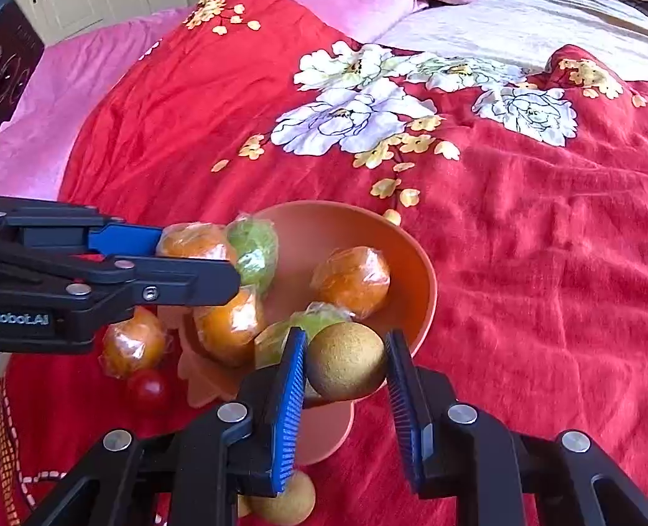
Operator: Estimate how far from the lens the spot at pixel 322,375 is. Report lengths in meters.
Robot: Roughly 0.107 m.
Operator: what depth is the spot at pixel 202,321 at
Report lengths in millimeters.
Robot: Around 186 mm.
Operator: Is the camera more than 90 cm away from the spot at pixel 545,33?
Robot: No
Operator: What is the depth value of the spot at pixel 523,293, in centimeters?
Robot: Looks like 18.1 cm.
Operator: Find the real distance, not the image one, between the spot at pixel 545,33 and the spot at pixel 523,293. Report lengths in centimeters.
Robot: My estimate is 66.1 cm.
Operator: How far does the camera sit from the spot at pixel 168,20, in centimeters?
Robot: Looks like 43.1 cm.
